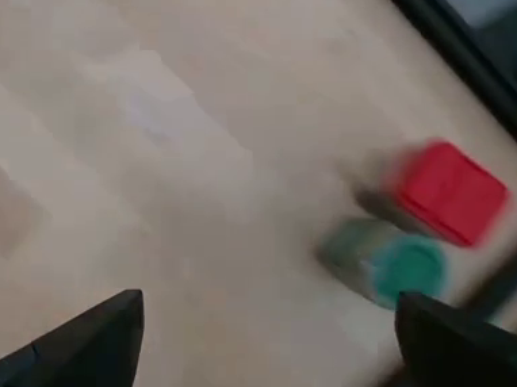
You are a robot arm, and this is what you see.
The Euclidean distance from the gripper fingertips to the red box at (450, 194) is 20 cm.
